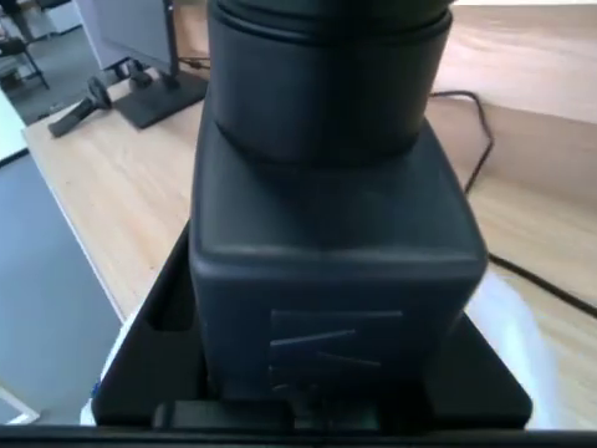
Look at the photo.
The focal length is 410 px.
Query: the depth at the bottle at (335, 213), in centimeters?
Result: 5.7
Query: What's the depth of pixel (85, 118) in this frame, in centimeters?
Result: 88.5
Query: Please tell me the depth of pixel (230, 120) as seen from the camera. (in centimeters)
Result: 6.2
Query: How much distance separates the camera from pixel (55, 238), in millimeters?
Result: 2149
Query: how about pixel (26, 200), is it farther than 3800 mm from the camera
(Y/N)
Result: N
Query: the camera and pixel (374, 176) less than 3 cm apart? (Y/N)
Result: N
